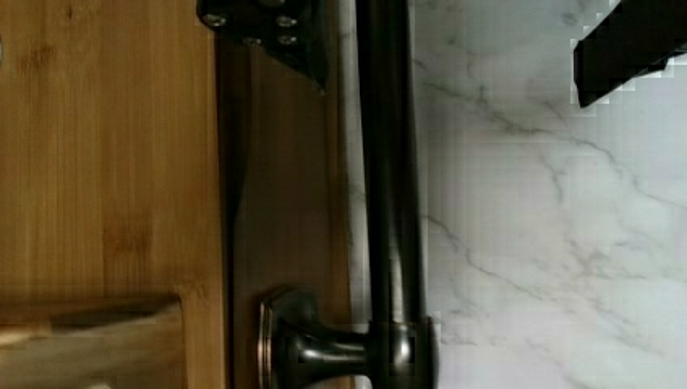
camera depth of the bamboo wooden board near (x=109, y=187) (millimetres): 180
